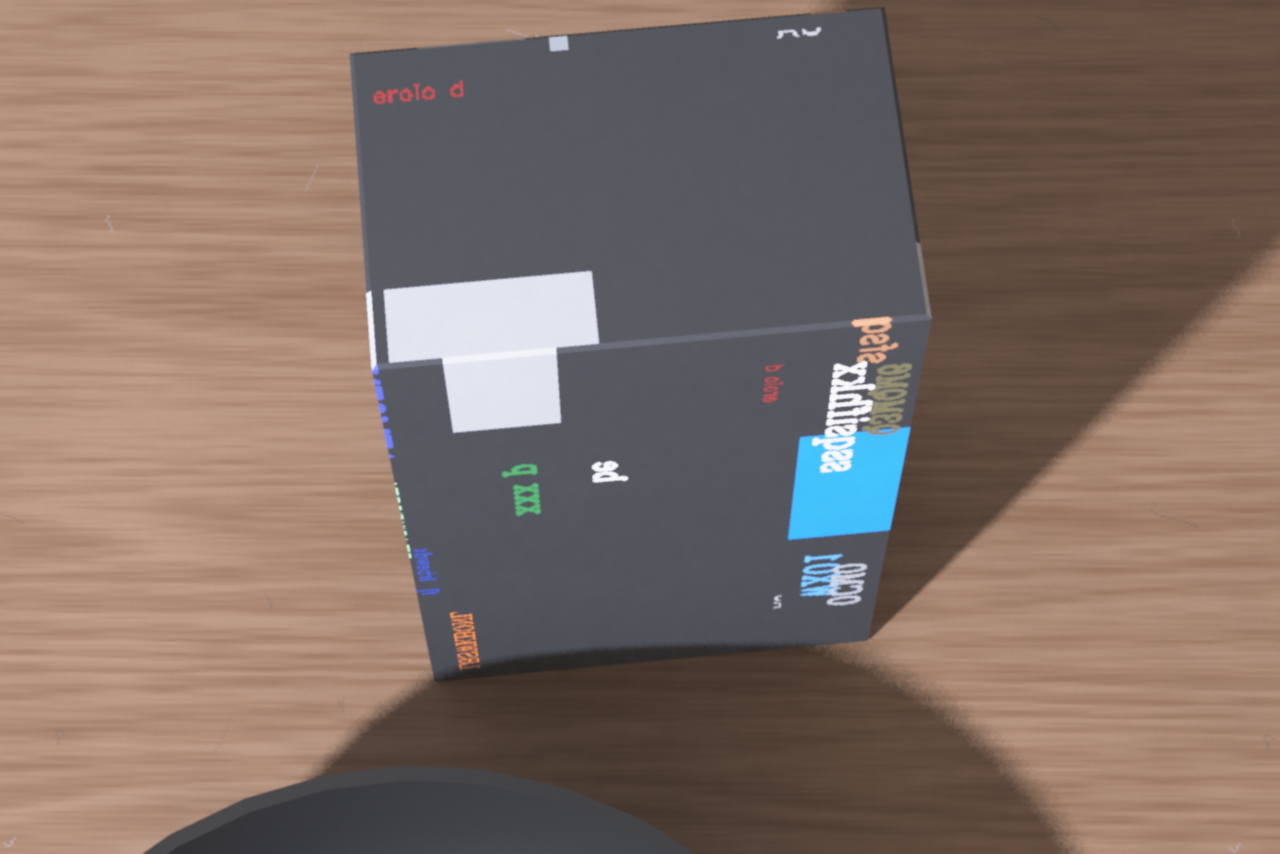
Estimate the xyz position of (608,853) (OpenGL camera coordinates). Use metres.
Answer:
(-0.006, -0.085, -0.611)

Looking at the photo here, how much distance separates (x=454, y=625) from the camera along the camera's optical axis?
0.635 metres

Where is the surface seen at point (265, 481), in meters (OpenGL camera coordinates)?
(-0.083, -0.012, -0.686)

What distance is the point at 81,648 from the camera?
671mm

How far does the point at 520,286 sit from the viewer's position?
521mm

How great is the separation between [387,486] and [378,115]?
0.546 ft

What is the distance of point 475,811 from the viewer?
613mm

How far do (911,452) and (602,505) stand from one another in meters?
0.127

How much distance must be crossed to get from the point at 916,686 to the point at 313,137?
0.192 meters

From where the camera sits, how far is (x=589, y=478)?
569 mm

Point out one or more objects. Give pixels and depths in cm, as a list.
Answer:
- box [642, 334]: 51.7 cm

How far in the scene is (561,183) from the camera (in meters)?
0.529

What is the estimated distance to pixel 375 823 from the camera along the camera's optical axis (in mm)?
616

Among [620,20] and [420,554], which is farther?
[620,20]

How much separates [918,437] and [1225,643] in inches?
3.20

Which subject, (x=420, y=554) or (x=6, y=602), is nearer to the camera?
(x=420, y=554)

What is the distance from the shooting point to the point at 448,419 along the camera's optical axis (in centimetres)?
53.8

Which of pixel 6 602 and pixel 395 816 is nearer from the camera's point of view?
pixel 395 816
